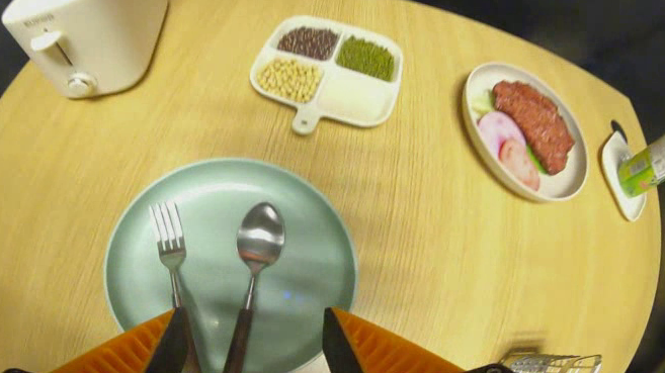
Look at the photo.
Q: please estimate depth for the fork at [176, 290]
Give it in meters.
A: 0.242 meters
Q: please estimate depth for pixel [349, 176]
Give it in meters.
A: 0.330 meters
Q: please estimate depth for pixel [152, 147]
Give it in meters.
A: 0.307 meters
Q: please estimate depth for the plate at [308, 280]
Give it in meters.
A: 0.270 meters
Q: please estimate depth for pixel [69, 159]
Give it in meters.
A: 0.280 meters
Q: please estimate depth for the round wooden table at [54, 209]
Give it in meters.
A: 0.255 meters
